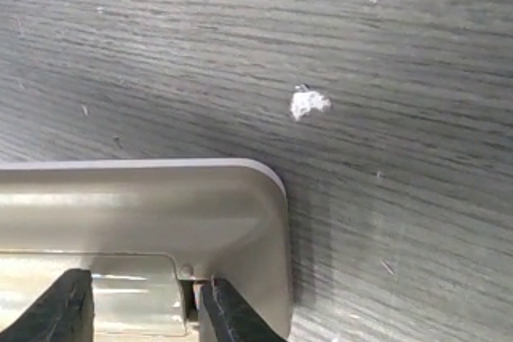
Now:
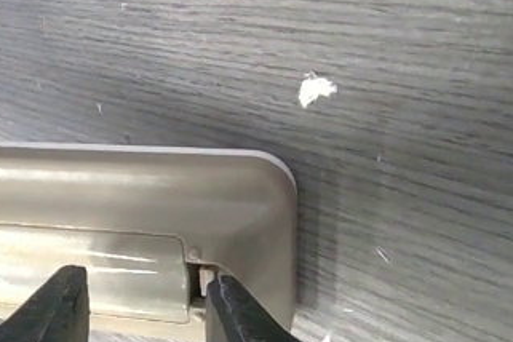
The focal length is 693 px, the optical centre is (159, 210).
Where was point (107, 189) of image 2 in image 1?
[96, 210]
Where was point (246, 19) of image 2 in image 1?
[230, 29]
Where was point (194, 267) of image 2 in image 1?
[187, 283]
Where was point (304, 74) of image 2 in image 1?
[294, 86]
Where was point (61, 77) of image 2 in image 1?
[42, 78]
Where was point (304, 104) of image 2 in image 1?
[296, 117]
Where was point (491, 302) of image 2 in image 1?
[501, 318]
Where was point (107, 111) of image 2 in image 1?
[93, 113]
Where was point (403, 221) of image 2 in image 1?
[406, 235]
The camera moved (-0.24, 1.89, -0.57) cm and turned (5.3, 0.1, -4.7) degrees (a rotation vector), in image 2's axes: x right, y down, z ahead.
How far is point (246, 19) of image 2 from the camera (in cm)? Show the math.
Match in image 1: (230, 29)
Lens distortion: small
Corrected for the turn = (230, 29) rotated by (-5.3, -0.1, 4.7) degrees = (239, 102)
Shift in y = 102 − 19 = 83 px
Pixels from centre = 102 − 210 = -108 px
Depth = (focal length × move down − pixels from centre × move ahead) ÷ shift = (693 × 1.89 − (-108) × (-0.57)) ÷ 83 = (1309.77 − 61.56) ÷ 83 = 1248.21 ÷ 83 = 15.0 cm
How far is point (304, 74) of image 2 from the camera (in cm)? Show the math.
Match in image 1: (294, 86)
Lens distortion: small
Corrected for the turn = (294, 86) rotated by (-5.3, -0.1, 4.7) degrees = (298, 162)
Shift in y = 162 − 74 = 88 px
Pixels from centre = 162 − 210 = -48 px
Depth = (focal length × move down − pixels from centre × move ahead) ÷ shift = (693 × 1.89 − (-48) × (-0.57)) ÷ 88 = (1309.77 − 27.36) ÷ 88 = 1282.41 ÷ 88 = 14.6 cm
